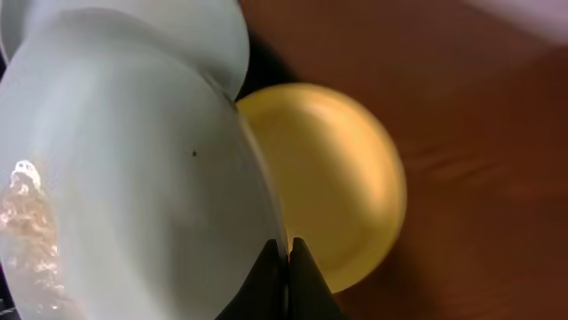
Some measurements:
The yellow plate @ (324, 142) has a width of 12.7 centimetres.
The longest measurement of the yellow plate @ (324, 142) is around 18.9 centimetres.
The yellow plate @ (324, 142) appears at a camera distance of 29.5 centimetres.
